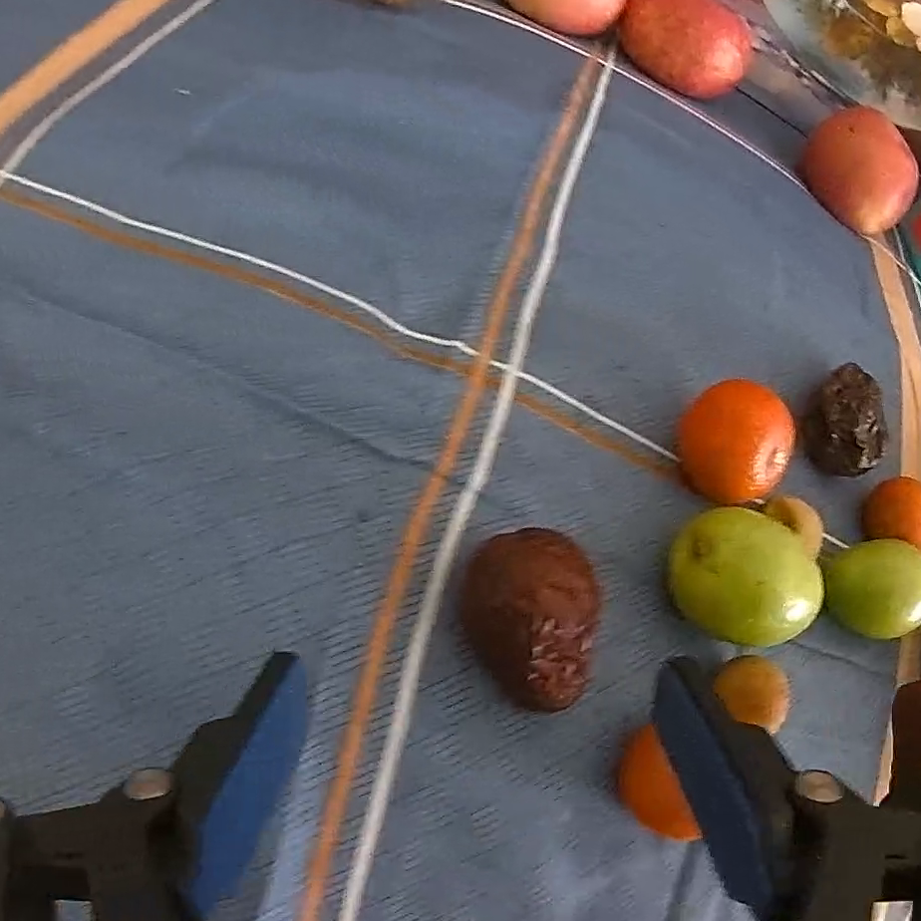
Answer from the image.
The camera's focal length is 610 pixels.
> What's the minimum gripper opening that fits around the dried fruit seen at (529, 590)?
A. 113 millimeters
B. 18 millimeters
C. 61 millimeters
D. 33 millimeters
D.
